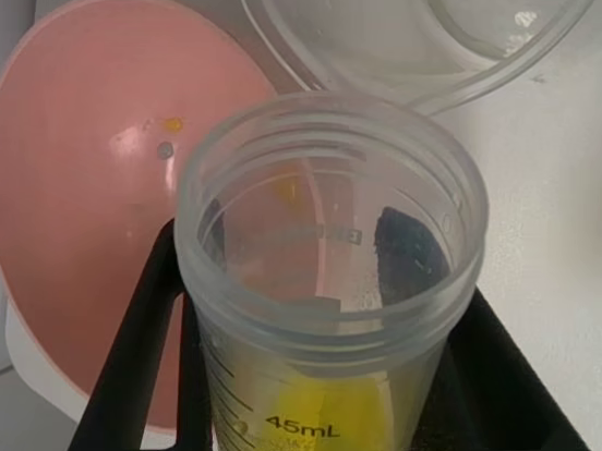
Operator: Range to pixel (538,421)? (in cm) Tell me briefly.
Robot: Pixel (538,421) lies at roughly 8.2 cm from the camera.
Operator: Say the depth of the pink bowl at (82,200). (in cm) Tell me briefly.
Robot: From where the picture was taken, the pink bowl at (82,200) is about 29.0 cm away.
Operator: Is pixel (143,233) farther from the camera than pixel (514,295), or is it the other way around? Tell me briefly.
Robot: Between pixel (143,233) and pixel (514,295), the greater distance from the camera belongs to pixel (143,233).
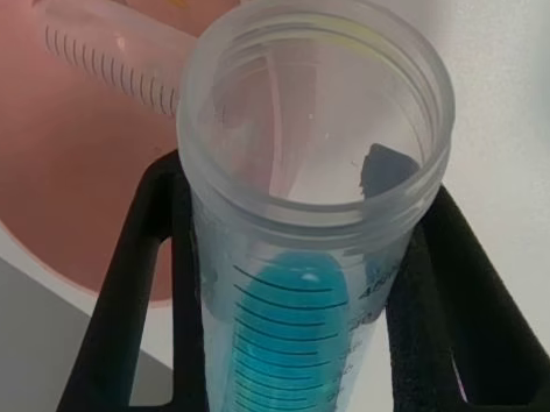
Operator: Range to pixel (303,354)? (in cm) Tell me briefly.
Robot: Pixel (303,354) lies at roughly 11.9 cm from the camera.
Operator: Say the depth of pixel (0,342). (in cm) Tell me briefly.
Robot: From where the picture was taken, pixel (0,342) is about 50.6 cm away.
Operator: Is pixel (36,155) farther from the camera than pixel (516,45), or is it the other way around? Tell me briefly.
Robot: Between pixel (36,155) and pixel (516,45), the greater distance from the camera belongs to pixel (36,155).
